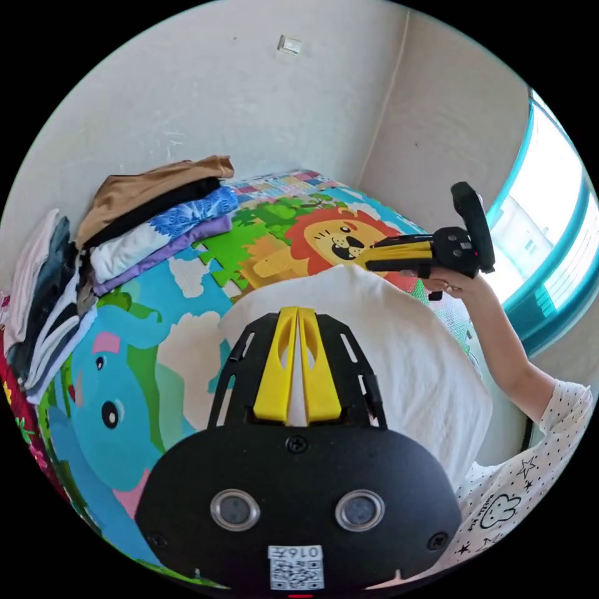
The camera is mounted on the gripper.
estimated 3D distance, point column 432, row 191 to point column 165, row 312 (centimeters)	196
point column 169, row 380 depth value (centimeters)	24
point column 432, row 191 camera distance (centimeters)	110
